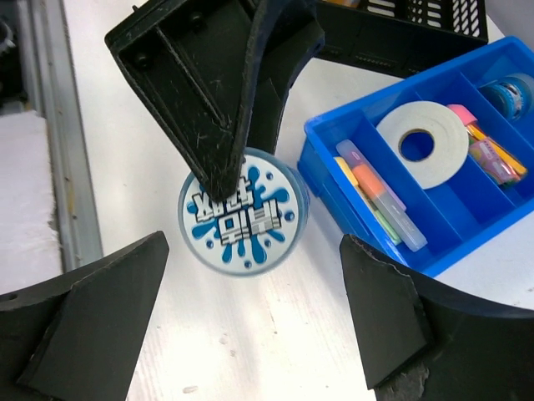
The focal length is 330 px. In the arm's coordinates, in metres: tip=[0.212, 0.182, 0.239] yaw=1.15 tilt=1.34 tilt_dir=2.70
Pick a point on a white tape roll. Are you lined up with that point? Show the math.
White tape roll: at (430, 117)
Going straight down, the gripper lands at: (252, 245)
Offset right in the image ~ 0.217 m
Offset up in the image ~ 0.217 m
Image right, in the arm's axes = (cos(yaw), sin(yaw)) = (cos(1.15), sin(1.15)) = (0.408, 0.913)
Image up, in the arm's axes = (-sin(yaw), cos(yaw)) = (-0.913, 0.408)
Move = offset right * image right + offset up * image up = 0.217 * (0.408, 0.913) + 0.217 * (-0.913, 0.408) = (-0.110, 0.287) m
Goal = tip + move = (0.212, 0.182) + (-0.110, 0.287) = (0.102, 0.469) m
Length of the move = sqrt((-0.110)**2 + 0.287**2) = 0.307 m
Lined up (within 0.02 m)? 0.307 >= 0.02, so no
